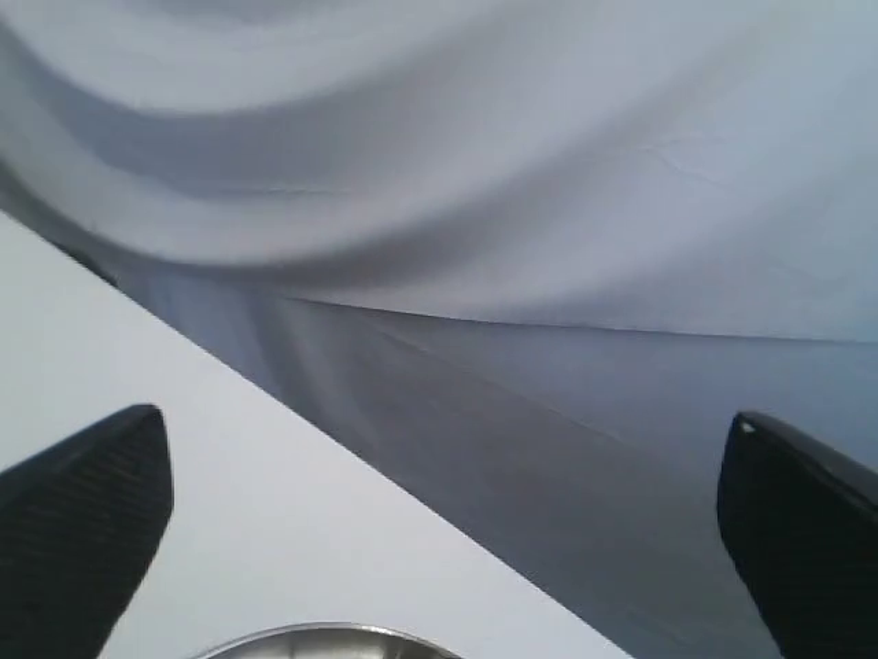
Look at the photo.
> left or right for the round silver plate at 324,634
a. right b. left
b
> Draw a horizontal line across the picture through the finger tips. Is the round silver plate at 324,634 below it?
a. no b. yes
b
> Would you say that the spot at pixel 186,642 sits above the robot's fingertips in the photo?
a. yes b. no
b
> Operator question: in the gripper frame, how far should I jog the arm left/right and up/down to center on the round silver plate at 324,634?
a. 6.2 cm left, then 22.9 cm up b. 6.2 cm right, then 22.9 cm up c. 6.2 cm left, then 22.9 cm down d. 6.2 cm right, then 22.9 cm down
c
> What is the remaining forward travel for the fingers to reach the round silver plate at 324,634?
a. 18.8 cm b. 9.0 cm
a
